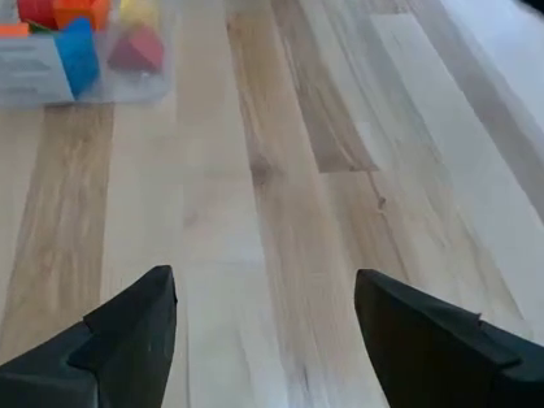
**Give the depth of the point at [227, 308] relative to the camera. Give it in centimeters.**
21.2 cm, roughly.

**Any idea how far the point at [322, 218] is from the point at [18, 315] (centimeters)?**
approx 17.0 cm

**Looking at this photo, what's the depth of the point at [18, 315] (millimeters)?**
Maybe 194 mm.

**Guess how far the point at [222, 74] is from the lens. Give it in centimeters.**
The depth is 32.3 cm.

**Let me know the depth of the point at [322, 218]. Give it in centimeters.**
Around 25.3 cm.

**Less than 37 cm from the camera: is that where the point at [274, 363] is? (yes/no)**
yes

